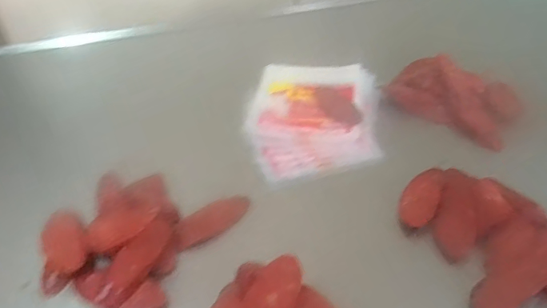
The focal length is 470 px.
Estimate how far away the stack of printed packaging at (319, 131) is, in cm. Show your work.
Edges: (243, 122), (375, 122)
Actual span ~ 18.9 cm
Span in pixels = 375 - 243 = 132 px
Distance = focal length * actual span / span in pixels = 470 * 18.9 / 132 = 67.3 cm
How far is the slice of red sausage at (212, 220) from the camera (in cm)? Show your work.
Edges: (175, 242), (249, 199)
Actual span ~ 9.4 cm
Span in pixels = sqrt((249 - 175)**2 + (242 - 199)**2) = 86 px
Distance = focal length * actual span / span in pixels = 470 * 9.4 / 86 = 51.4 cm
